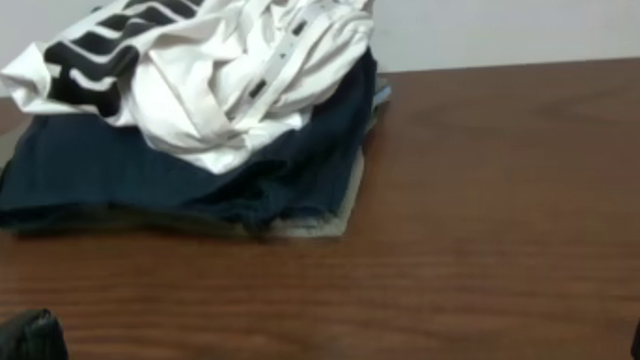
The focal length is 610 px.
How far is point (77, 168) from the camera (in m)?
0.39
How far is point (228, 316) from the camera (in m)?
0.35
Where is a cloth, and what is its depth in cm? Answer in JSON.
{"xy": [204, 64], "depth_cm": 38.1}
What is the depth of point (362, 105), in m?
0.48
